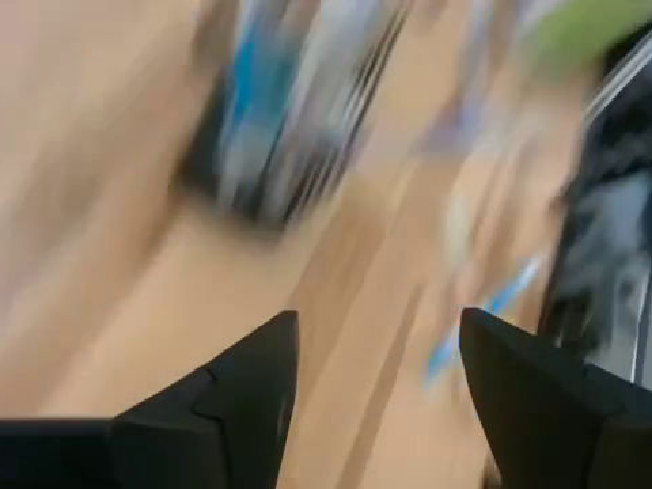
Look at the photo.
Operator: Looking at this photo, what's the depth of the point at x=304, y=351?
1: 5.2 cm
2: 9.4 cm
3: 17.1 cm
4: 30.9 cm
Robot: 4: 30.9 cm
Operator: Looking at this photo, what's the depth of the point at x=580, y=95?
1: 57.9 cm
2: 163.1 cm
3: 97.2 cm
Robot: 1: 57.9 cm
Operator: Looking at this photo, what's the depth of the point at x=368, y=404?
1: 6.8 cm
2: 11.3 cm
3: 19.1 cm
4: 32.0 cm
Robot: 4: 32.0 cm
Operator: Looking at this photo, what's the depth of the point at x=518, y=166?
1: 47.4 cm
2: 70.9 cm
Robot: 1: 47.4 cm
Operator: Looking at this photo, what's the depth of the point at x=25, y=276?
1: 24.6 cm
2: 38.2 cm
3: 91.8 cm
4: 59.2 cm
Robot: 1: 24.6 cm
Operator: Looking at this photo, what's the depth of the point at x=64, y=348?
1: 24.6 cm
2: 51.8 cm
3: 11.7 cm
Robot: 1: 24.6 cm
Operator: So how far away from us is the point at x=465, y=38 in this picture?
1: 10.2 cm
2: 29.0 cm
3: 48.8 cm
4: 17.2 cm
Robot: 3: 48.8 cm
